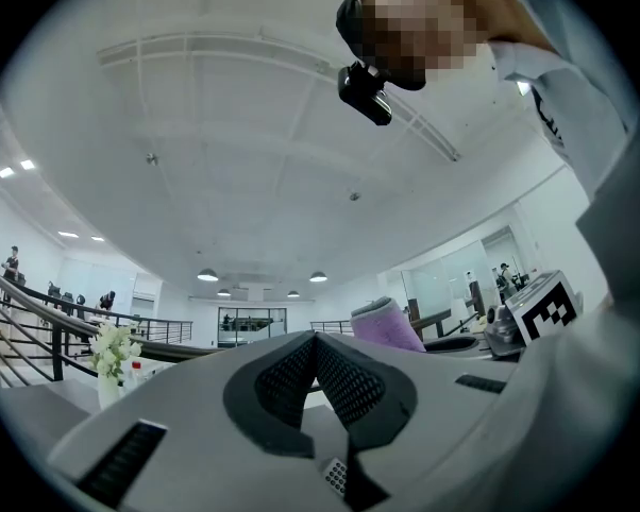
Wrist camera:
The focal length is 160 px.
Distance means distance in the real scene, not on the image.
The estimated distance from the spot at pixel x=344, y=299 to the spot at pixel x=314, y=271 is 1.7 metres.
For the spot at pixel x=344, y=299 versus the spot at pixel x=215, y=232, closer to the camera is the spot at pixel x=215, y=232.
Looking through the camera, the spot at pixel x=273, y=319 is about 6.3 metres away.
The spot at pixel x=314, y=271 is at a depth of 6.5 metres.
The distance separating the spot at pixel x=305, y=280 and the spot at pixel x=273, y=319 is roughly 2.1 metres.
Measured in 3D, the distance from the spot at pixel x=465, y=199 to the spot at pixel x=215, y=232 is 5.6 metres.
